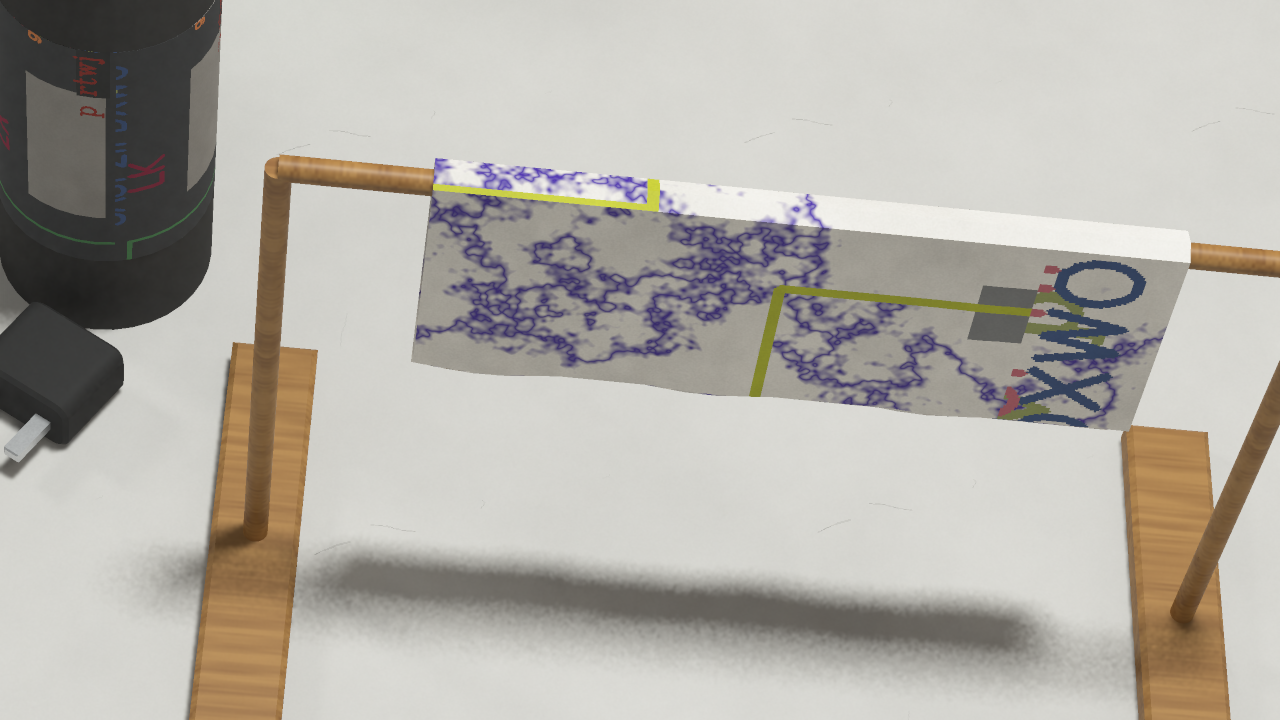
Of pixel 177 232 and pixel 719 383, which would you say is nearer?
pixel 719 383

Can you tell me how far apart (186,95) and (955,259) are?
0.277 meters

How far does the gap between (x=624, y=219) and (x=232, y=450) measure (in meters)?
0.229

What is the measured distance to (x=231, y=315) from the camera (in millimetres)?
1312

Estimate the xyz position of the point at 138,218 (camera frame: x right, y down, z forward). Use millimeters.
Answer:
(-171, -48, 1254)

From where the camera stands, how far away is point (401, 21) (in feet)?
4.604

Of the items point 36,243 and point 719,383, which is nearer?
point 719,383

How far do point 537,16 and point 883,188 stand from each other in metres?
0.151

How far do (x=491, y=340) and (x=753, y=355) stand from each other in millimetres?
82

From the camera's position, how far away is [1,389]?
1264 millimetres

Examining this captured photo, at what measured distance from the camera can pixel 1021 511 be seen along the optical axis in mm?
1302

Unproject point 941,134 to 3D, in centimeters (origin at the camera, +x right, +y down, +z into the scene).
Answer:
(11.5, -8.6, 140.2)

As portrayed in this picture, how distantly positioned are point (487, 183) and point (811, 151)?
1.059ft

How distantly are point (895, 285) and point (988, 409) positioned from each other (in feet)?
0.224

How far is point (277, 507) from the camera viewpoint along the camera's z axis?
1.251m

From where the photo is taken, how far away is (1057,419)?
116.3 centimetres

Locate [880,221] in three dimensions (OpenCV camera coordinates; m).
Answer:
(0.072, -0.041, 1.097)

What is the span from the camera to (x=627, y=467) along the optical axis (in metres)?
1.293

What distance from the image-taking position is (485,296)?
3.680 feet

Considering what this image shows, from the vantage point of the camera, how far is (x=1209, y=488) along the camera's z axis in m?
1.304
